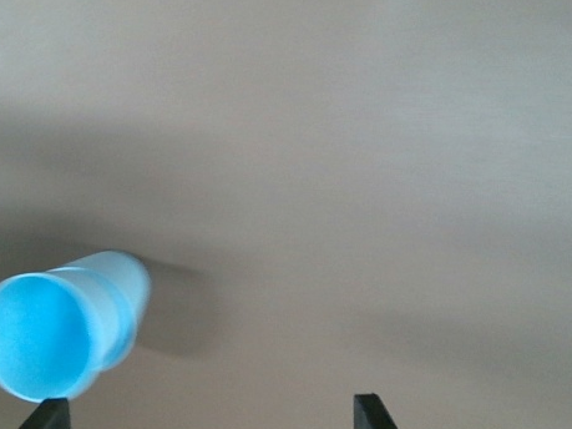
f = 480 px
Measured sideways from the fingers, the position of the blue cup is 7.5 cm to the left.
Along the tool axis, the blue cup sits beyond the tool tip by 10.7 cm.
